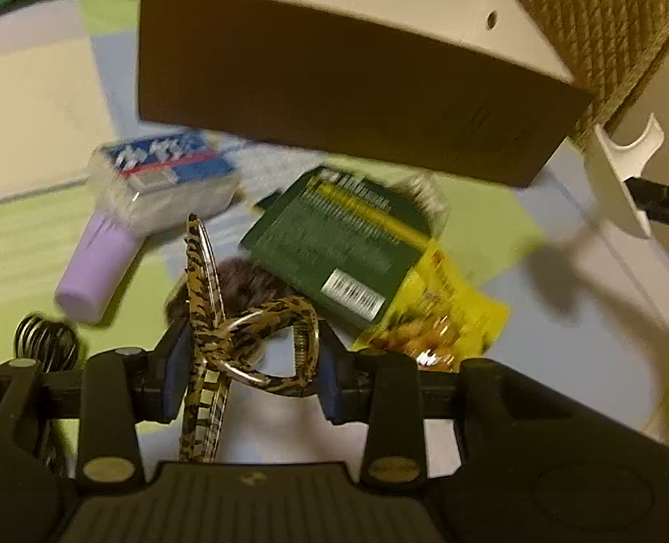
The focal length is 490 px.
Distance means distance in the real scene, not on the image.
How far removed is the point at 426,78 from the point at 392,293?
0.487 ft

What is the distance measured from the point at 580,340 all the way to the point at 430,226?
0.507 ft

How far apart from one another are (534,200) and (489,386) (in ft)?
1.21

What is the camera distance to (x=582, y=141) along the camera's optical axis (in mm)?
848

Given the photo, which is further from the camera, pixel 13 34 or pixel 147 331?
pixel 13 34

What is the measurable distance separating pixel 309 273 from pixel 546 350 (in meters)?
0.19

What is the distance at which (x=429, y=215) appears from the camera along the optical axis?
32.5cm

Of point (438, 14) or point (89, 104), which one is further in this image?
point (438, 14)

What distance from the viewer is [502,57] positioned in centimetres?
29.5

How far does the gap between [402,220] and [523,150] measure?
0.476 ft

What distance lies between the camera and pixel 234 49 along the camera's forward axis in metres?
0.28

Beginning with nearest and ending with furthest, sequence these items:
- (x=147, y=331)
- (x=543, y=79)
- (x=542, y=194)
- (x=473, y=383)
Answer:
(x=473, y=383)
(x=147, y=331)
(x=543, y=79)
(x=542, y=194)

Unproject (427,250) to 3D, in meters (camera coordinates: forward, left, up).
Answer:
(0.318, -0.061, 0.013)

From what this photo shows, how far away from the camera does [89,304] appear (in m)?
0.22

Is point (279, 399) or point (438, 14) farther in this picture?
point (438, 14)

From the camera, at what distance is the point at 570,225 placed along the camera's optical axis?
1.344 feet

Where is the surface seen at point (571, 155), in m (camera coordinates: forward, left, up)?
(0.480, -0.265, 0.118)

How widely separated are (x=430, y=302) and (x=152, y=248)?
173mm

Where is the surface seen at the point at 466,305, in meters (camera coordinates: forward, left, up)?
(0.314, -0.088, -0.024)

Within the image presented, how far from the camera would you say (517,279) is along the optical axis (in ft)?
1.16

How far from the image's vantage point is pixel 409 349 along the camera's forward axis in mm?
274

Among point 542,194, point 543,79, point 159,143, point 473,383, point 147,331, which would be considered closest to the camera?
point 473,383

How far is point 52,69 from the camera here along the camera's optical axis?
329 millimetres
